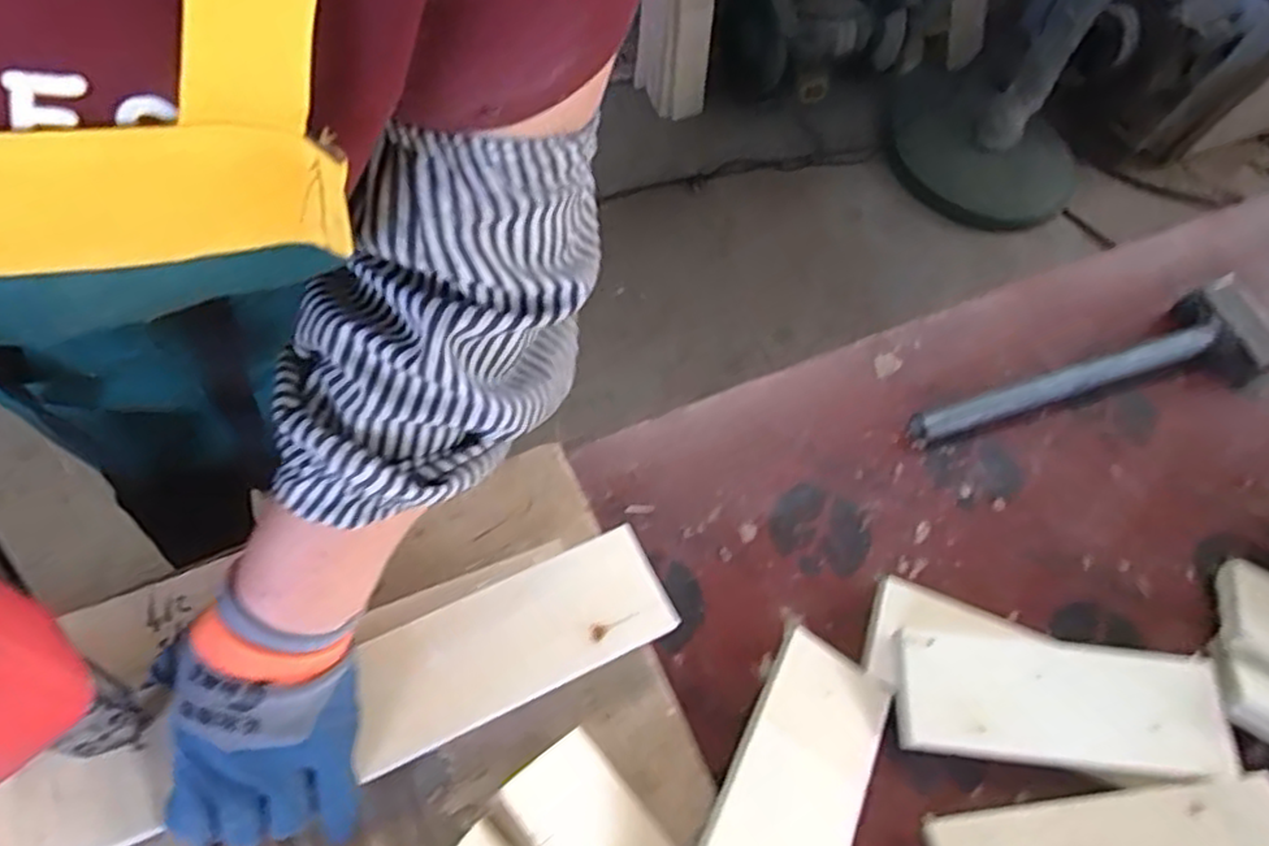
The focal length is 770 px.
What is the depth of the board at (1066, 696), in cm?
47.1
